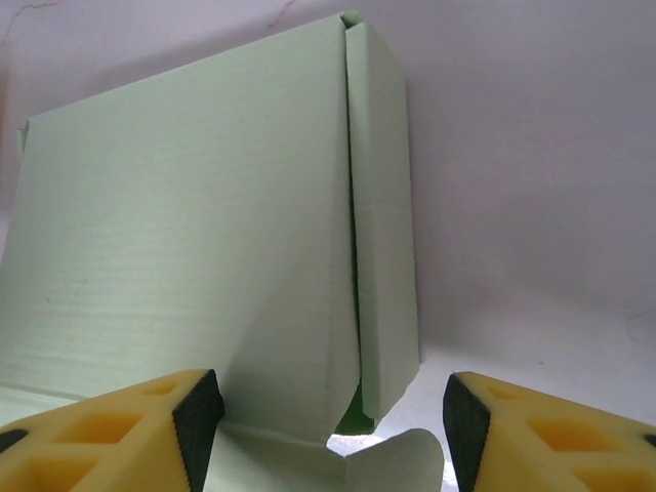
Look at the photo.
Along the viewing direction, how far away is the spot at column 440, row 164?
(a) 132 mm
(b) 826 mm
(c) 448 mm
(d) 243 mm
(a) 132 mm
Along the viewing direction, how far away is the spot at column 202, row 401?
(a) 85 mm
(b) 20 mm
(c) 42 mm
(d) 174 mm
(a) 85 mm
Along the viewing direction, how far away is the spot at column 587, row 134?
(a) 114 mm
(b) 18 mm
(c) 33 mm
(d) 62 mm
(a) 114 mm
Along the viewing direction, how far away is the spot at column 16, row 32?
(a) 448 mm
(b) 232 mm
(b) 232 mm
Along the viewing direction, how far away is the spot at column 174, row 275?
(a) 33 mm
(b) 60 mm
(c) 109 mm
(c) 109 mm
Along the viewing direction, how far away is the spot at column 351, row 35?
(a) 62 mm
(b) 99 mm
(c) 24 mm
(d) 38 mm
(b) 99 mm
